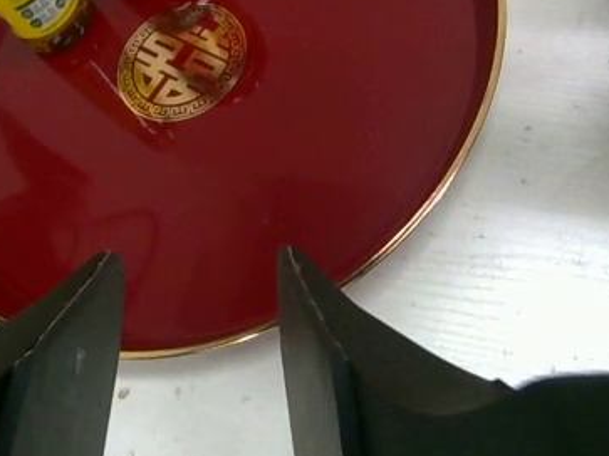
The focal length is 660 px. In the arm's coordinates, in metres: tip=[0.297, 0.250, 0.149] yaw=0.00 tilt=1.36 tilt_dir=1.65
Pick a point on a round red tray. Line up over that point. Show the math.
Round red tray: at (302, 109)
Where the gripper would land: (319, 369)
Error right in the picture: about 0.003 m
Error up in the picture: about 0.113 m
Picture right, in the arm's axes = (cos(yaw), sin(yaw)) = (cos(0.00), sin(0.00)) = (1.000, 0.000)
Picture up, in the arm's axes = (-sin(yaw), cos(yaw)) = (0.000, 1.000)
Move = error right * picture right + error up * picture up = 0.003 * (1.000, 0.000) + 0.113 * (0.000, 1.000) = (0.003, 0.113) m
Target = tip + move = (0.297, 0.250) + (0.003, 0.113) = (0.300, 0.363) m
Distance to move = sqrt(0.003^2 + 0.113^2) = 0.113 m
Already lined up (within 0.02 m)? 0.113 >= 0.02, so no
